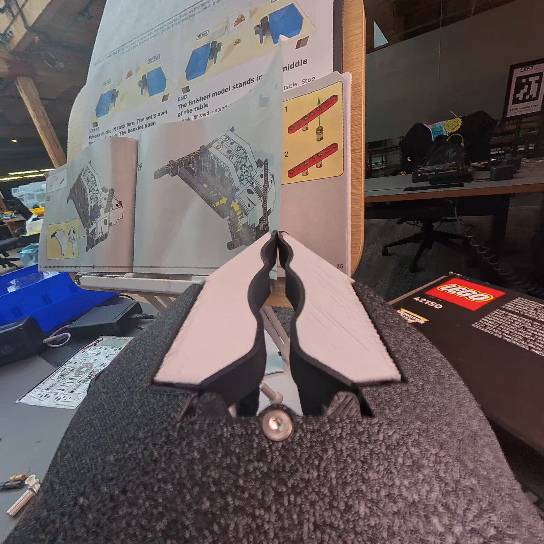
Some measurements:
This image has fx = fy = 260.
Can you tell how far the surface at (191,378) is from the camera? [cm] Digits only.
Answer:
6.6
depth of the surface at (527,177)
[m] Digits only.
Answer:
1.056
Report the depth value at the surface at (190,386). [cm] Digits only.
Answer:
6.5
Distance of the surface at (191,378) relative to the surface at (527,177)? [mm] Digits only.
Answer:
1565
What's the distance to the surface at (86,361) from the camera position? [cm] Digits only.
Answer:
41.4
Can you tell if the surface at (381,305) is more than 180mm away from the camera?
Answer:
no
